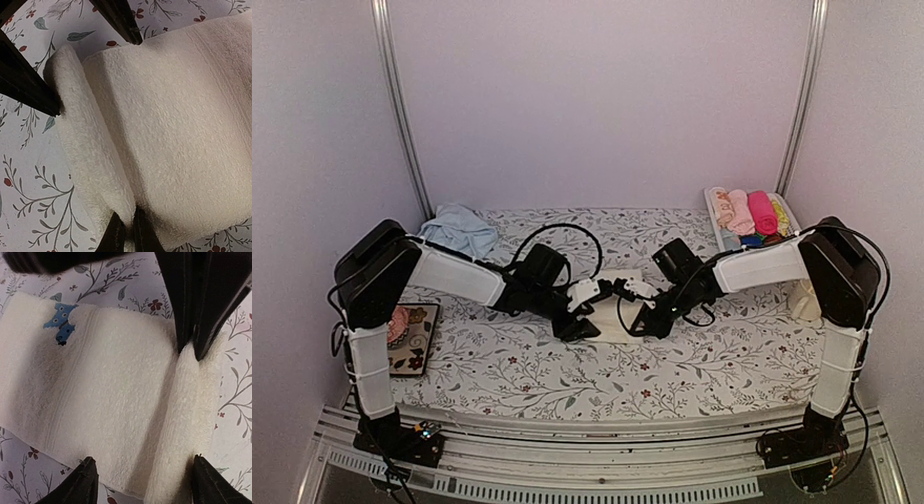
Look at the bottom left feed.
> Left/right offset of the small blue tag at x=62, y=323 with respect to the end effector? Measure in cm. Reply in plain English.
About 7.6cm to the left, I think.
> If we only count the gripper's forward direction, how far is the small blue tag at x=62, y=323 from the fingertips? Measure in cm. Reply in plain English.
9.1cm or so.
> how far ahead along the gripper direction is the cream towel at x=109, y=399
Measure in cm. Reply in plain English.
Approx. 4.2cm.
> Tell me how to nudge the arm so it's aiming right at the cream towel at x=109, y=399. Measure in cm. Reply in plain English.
Just 2.5cm to the left and 1.9cm up.
